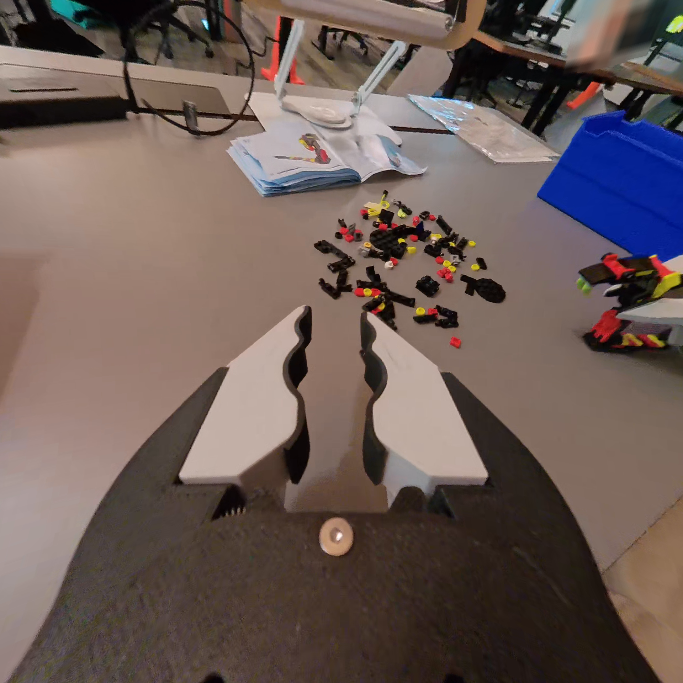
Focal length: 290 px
The image puts the blue bin at <620, 181> at a depth of 38.2cm.
The camera's distance to the open instruction booklet at <314, 162> comes out to 33.8cm.
From the spot at <667, 242> to the open instruction booklet at <314, 162> it is 47.1cm.
The spot at <546, 480> has a depth from the camera of 6.3cm.
Along the camera's viewing axis, the spot at <299, 138> is 35.5cm out.
From the camera's viewpoint, the farther of the spot at <667, 242> and the spot at <496, 14> is the spot at <496, 14>.
Along the camera's viewing axis, the spot at <566, 1> is 289.0cm out.
Of the two, the spot at <83, 65> and the spot at <252, 540>, the one nearest the camera is the spot at <252, 540>.
